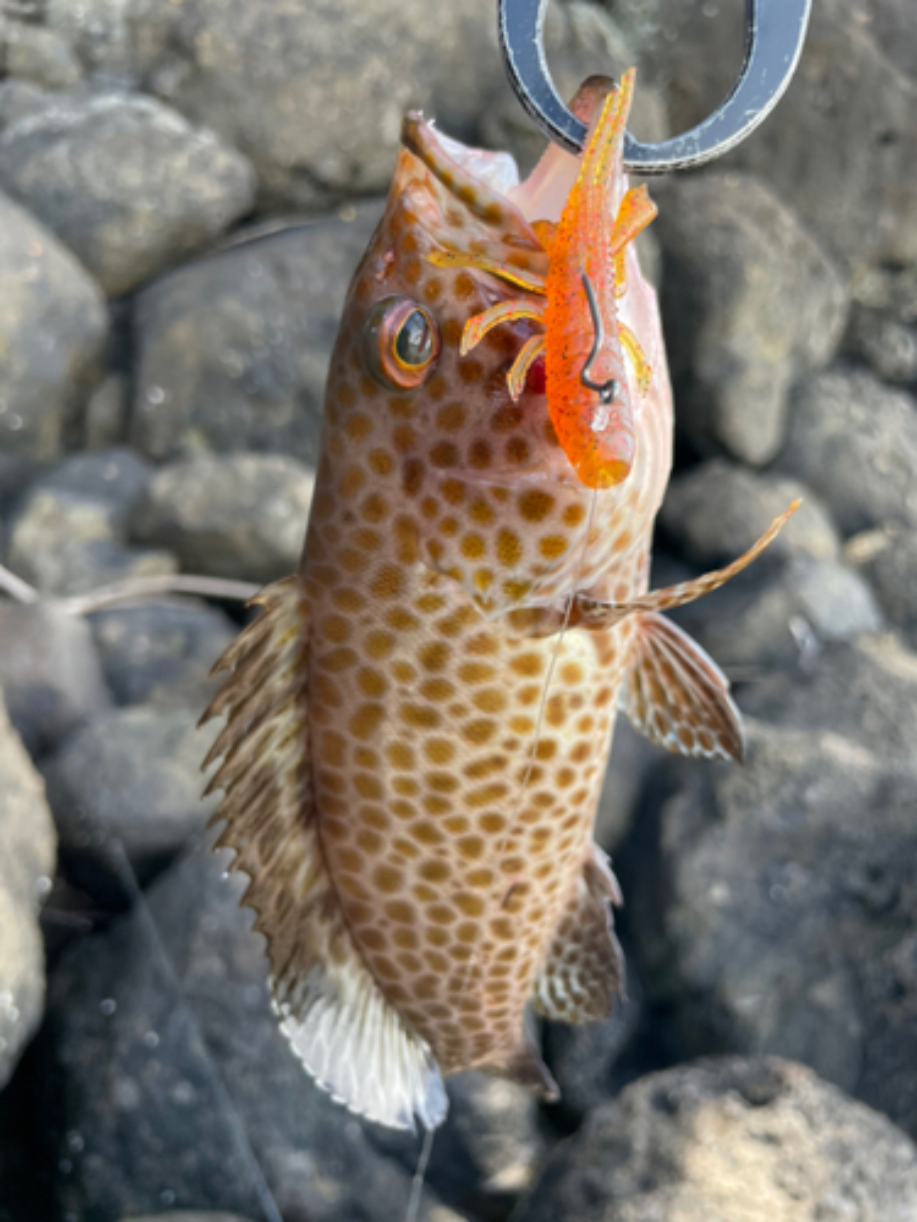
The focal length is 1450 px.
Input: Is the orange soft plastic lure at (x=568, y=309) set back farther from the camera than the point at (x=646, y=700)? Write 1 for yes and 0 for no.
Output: 0
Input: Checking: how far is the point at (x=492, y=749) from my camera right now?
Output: 31.3 cm
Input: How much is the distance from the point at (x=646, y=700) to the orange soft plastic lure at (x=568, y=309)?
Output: 13.0 cm
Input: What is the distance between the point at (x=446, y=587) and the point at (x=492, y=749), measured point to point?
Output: 4.0 cm
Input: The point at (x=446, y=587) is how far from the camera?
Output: 29.5 cm
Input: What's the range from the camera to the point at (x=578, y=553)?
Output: 28.4 cm
